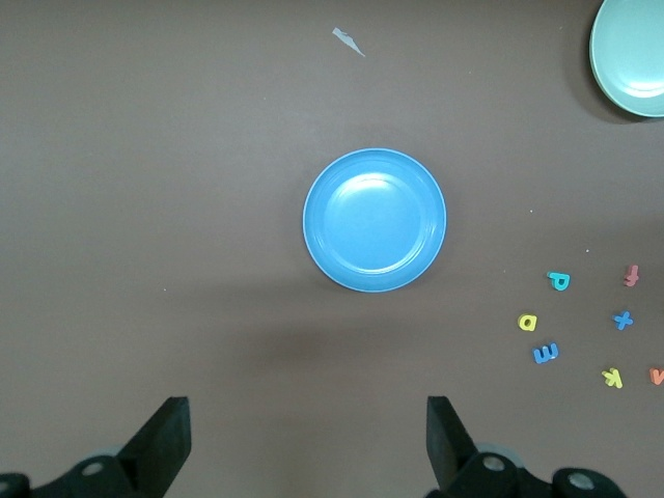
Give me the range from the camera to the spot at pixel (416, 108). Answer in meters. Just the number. 0.555
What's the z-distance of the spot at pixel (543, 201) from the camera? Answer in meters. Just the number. 0.582
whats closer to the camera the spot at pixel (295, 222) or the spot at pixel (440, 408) spot at pixel (440, 408)
